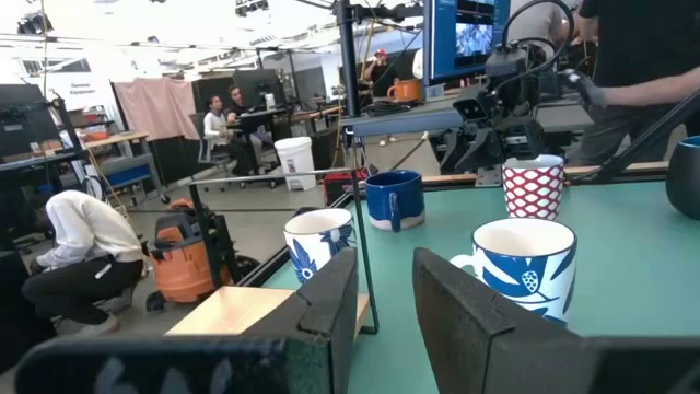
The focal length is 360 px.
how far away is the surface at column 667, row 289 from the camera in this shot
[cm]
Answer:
About 36.2 cm.
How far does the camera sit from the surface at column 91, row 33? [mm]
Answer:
About 4507 mm.
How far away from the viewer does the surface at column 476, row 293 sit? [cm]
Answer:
About 7.4 cm.
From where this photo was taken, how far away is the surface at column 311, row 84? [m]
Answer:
About 4.848 m.
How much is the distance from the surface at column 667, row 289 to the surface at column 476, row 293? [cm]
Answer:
About 42.1 cm.
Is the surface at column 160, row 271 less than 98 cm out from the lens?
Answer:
No.
